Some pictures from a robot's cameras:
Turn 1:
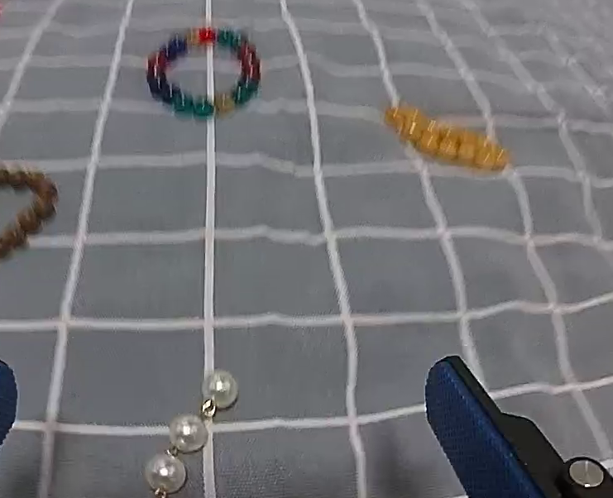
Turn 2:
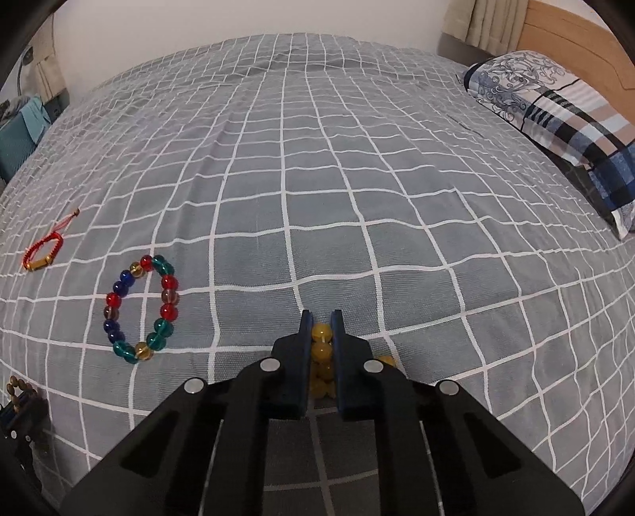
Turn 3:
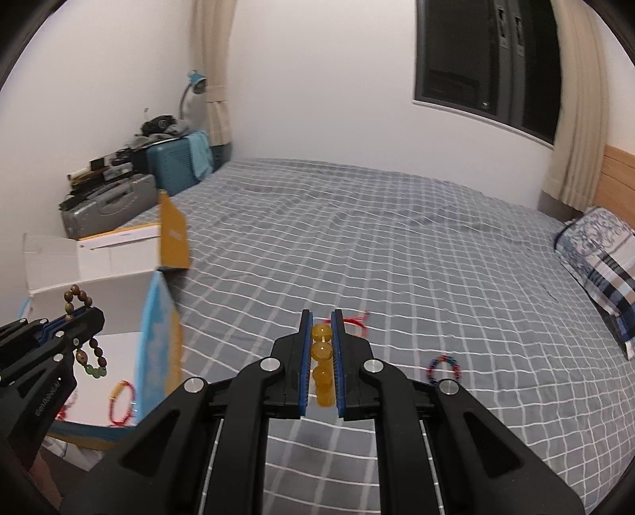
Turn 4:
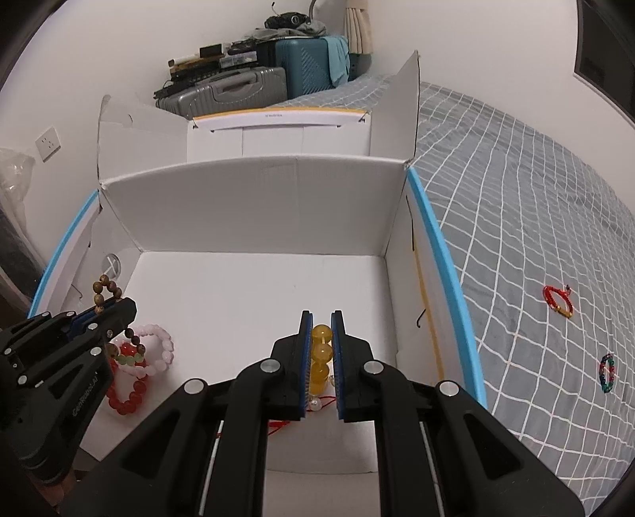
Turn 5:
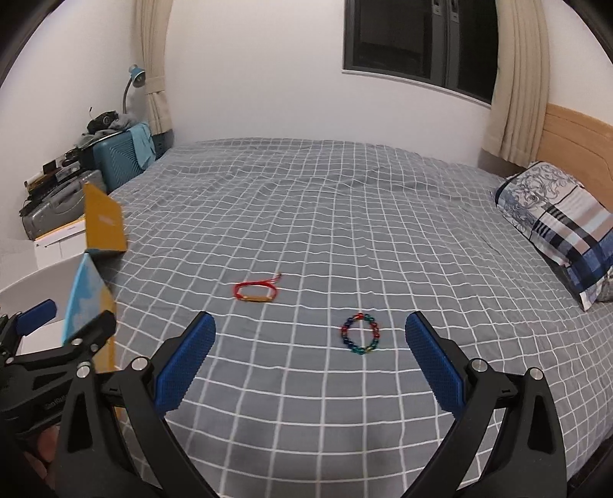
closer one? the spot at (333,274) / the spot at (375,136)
the spot at (333,274)
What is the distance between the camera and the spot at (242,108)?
1.005 metres
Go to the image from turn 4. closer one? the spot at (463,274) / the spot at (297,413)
the spot at (297,413)
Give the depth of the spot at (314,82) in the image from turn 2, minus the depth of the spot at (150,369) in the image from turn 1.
0.250 metres
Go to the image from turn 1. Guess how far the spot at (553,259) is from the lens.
0.217 metres
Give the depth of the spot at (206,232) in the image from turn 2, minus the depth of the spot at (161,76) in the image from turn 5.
-0.680 metres
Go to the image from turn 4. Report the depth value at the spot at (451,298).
0.114 metres
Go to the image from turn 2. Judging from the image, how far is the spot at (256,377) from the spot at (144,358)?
0.087 metres
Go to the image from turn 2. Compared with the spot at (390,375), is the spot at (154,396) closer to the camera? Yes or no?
no
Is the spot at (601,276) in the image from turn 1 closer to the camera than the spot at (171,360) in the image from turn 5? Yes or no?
no
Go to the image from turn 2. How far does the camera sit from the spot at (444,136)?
0.277 metres
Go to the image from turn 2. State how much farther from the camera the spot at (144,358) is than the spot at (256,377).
0.035 metres
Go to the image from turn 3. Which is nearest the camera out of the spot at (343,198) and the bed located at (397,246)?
the bed located at (397,246)
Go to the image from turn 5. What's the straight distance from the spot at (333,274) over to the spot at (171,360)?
0.373 metres
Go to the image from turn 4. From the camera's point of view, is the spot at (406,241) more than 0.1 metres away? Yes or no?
yes
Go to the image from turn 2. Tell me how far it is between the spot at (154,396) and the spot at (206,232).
0.107 metres
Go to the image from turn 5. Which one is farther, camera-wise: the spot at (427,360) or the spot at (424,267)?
the spot at (424,267)
